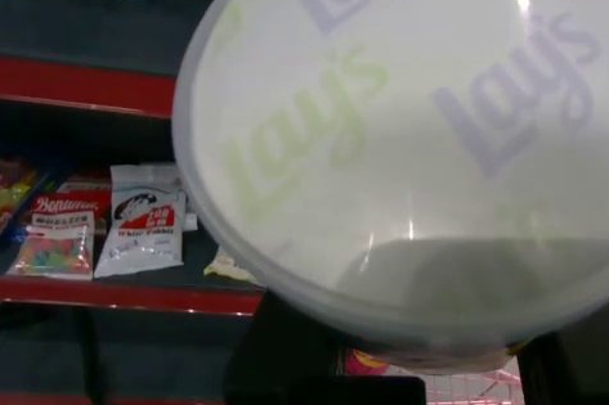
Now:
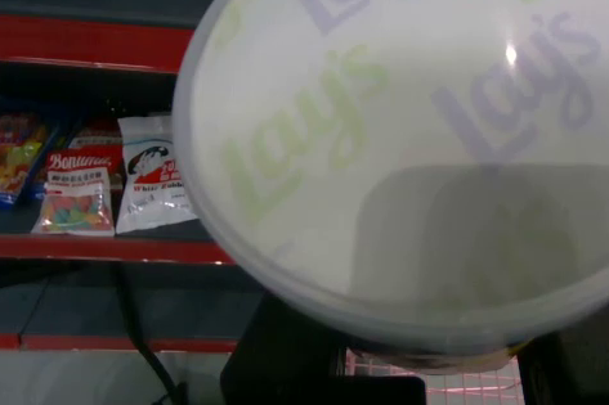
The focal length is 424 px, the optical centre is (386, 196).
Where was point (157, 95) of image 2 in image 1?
[151, 146]
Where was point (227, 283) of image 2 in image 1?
[193, 338]
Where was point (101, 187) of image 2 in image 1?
[85, 230]
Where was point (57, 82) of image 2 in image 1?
[54, 130]
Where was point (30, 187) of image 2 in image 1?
[12, 228]
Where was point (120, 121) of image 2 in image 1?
[112, 168]
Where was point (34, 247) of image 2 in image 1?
[6, 289]
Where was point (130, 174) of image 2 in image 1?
[116, 219]
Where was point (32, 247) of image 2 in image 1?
[4, 289]
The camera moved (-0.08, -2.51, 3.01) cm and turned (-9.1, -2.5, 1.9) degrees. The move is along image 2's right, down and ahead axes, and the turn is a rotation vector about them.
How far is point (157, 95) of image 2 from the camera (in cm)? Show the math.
Match in image 1: (151, 146)
Lens distortion: small
Corrected for the turn = (151, 146) rotated by (9.1, 2.5, -1.9) degrees = (165, 86)
Shift in y = 86 - 95 = -9 px, too small to triangulate
Depth: about 81.3 cm
